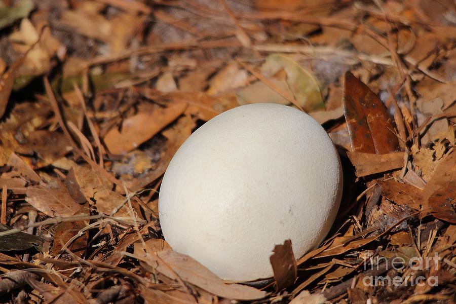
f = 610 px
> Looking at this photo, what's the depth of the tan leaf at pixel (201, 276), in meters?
Around 0.219 meters
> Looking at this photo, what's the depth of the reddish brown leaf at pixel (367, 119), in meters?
Around 0.255 meters
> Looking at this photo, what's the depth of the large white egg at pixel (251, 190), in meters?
Around 0.213 meters
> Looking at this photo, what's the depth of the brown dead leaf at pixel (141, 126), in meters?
Around 0.292 meters
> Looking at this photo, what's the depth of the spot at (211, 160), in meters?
Around 0.218 meters
